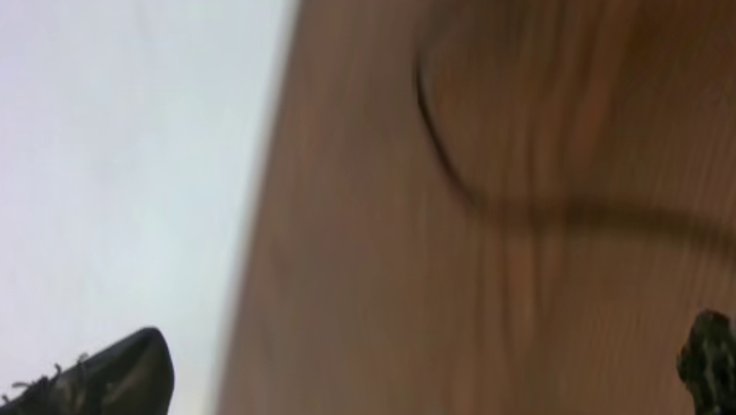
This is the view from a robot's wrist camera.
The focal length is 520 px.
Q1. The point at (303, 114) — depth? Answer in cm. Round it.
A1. 48 cm

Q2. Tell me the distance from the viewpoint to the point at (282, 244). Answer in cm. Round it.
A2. 50 cm

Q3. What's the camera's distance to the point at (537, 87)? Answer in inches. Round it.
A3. 12 in

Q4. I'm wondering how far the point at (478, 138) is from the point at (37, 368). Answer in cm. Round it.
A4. 46 cm

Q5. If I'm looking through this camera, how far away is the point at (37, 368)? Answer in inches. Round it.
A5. 20 in

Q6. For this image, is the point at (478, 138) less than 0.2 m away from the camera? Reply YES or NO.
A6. NO

